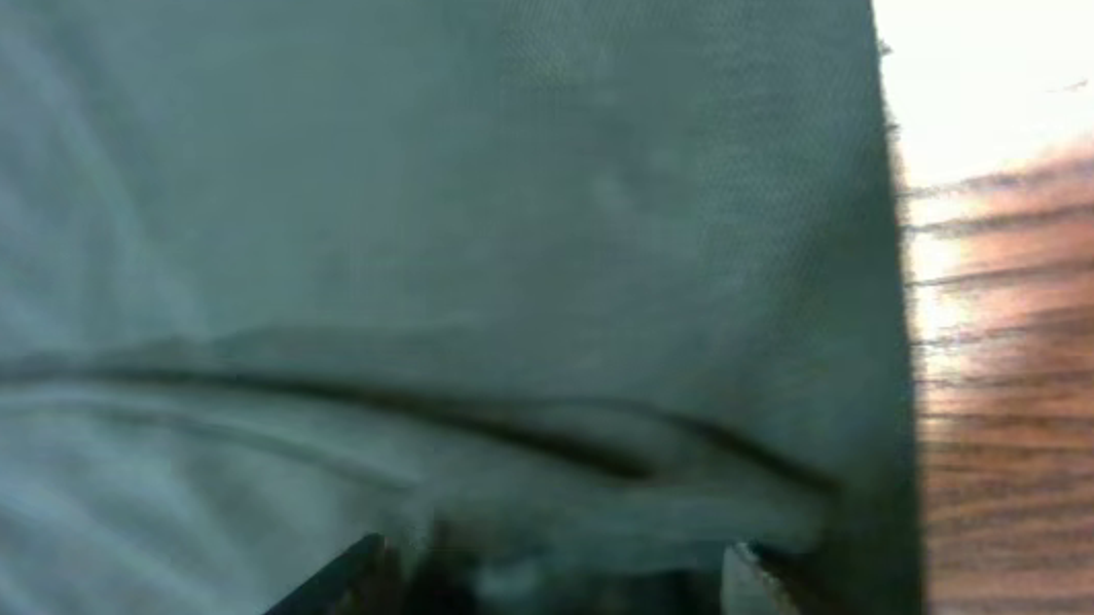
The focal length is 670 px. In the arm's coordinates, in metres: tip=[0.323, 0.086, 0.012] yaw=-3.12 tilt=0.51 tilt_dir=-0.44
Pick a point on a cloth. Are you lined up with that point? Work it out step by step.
Cloth: at (404, 239)
Going straight down, the gripper lands at: (587, 541)
Gap right in the picture ≈ -0.035 m
Gap up in the picture ≈ 0.045 m
Picture right, in the arm's axes = (cos(yaw), sin(yaw)) = (cos(-3.12), sin(-3.12)) = (-1.000, -0.022)
Picture up, in the arm's axes = (-sin(yaw), cos(yaw)) = (0.022, -1.000)
Move = gap right * picture right + gap up * picture up = -0.035 * (-1.000, -0.022) + 0.045 * (0.022, -1.000) = (0.036, -0.044) m
New position = tip + move = (0.323, 0.086) + (0.036, -0.044) = (0.359, 0.042) m
Length of the move = sqrt(0.036^2 + (-0.044)^2) = 0.057 m
Lined up (within 0.02 m)? 0.057 >= 0.02, so no
